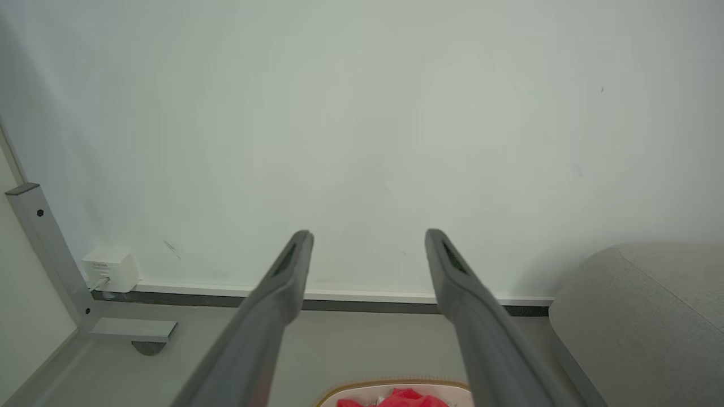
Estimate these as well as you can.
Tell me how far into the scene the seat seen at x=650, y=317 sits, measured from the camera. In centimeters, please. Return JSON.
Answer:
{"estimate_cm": 40}
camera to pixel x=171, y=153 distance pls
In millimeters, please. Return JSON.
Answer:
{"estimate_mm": 504}
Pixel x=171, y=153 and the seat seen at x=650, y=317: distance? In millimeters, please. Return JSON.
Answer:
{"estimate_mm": 845}
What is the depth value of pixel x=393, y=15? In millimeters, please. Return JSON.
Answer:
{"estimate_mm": 429}
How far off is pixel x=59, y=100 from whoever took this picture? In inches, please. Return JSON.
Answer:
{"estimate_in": 18}
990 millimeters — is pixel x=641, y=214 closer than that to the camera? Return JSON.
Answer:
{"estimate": true}
